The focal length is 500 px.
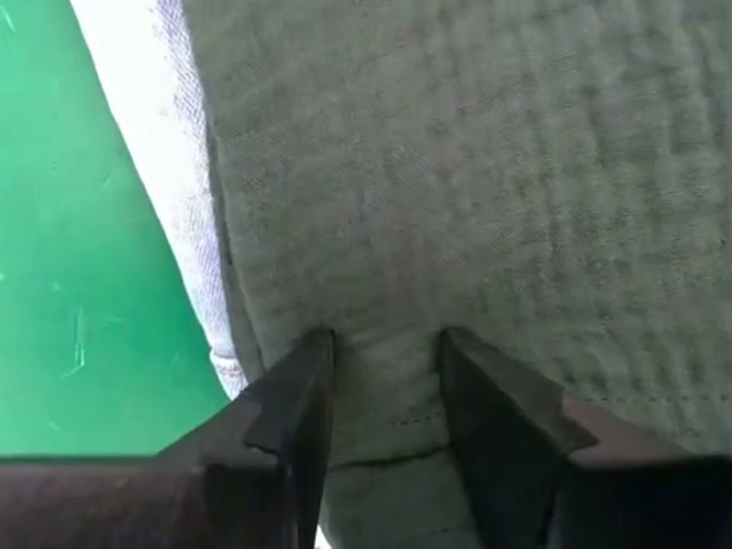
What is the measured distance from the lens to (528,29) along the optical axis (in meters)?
0.10

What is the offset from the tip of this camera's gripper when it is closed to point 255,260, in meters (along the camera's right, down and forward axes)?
(-0.031, -0.022, 0.001)

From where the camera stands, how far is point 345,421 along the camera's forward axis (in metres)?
0.11

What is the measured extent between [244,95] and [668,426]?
0.12 metres

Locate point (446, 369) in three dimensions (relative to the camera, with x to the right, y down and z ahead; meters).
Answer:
(0.017, 0.020, 0.107)

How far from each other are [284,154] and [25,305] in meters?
0.08

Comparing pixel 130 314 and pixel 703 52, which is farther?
pixel 130 314

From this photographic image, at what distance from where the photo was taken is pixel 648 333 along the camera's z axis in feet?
0.35

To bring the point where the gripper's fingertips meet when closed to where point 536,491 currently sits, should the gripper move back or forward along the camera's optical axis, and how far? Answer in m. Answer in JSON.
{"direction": "back", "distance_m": 0.041}

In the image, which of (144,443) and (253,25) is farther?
(144,443)

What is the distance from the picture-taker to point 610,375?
4.36 inches

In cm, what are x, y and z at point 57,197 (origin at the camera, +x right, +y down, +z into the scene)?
(-8.2, -2.0, 12.8)

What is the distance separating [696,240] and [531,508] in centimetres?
6.9

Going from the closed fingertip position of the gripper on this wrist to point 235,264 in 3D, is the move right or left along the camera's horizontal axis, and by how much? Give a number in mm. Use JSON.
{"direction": "left", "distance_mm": 36}

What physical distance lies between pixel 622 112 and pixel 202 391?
126mm

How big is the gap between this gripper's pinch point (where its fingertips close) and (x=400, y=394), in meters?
0.008

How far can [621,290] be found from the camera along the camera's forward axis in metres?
0.11

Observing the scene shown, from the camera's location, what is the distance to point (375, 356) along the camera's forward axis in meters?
0.11

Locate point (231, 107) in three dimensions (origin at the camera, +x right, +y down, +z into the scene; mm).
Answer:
(-29, -35, 104)

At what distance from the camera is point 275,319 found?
4.46 inches

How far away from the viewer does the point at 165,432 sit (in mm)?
140

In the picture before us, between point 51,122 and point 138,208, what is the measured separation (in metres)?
0.03

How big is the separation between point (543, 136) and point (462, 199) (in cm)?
2.0

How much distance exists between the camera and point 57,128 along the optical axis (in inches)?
4.97
